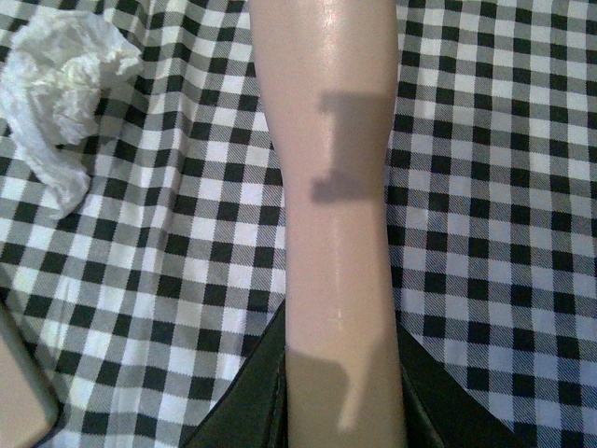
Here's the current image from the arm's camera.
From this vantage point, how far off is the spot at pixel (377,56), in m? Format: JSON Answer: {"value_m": 0.086}
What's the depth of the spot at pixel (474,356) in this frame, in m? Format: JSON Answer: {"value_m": 0.168}
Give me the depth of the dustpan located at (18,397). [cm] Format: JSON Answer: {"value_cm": 15.1}
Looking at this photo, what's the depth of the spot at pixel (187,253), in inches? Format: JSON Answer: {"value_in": 6.9}
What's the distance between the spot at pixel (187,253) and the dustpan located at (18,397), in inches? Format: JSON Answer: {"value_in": 3.5}
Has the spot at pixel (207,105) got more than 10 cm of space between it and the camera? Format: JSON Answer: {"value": true}
